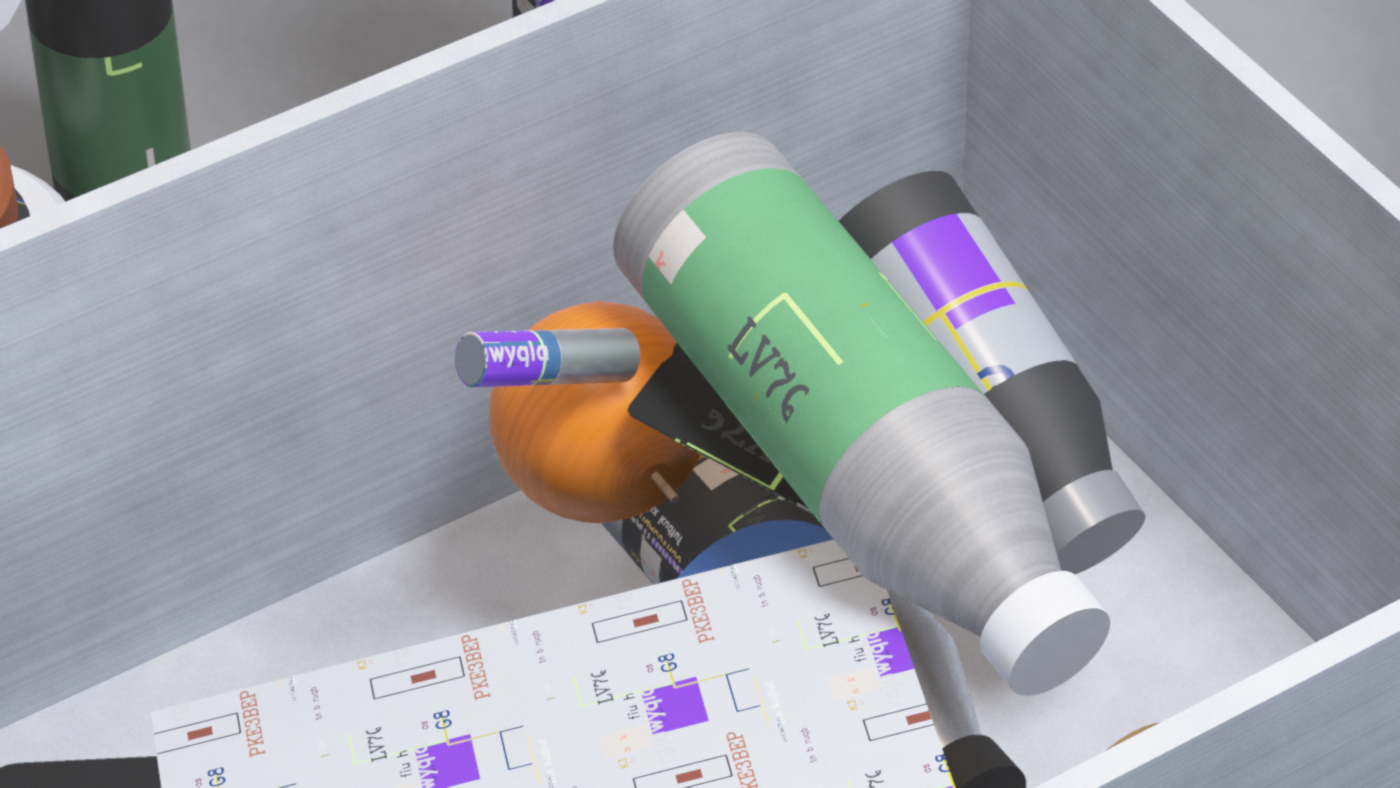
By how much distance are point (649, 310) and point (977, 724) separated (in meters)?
0.169

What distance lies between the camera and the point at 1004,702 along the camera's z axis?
121.0 cm

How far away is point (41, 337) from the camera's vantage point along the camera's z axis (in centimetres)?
112.5

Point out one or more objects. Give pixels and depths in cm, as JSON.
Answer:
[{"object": "battery", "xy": [547, 357], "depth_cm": 113.2}]

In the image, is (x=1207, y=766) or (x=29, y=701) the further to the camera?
(x=29, y=701)

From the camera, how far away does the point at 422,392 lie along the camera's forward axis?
4.004 feet

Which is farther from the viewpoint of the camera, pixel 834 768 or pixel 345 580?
pixel 345 580

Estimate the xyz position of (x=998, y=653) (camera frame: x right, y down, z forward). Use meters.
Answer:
(0.073, 0.064, 1.073)

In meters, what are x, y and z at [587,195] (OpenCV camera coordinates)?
(-0.031, -0.055, 1.209)

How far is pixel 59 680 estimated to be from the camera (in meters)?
1.209

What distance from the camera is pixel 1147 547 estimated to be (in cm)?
125.1

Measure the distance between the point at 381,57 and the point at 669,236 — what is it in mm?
300

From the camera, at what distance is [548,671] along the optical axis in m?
1.111

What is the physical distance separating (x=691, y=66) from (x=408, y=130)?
0.296ft

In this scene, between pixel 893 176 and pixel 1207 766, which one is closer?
pixel 1207 766

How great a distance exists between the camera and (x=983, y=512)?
1080 millimetres

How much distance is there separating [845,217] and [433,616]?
0.559 feet

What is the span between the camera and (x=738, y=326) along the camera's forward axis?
3.673 ft
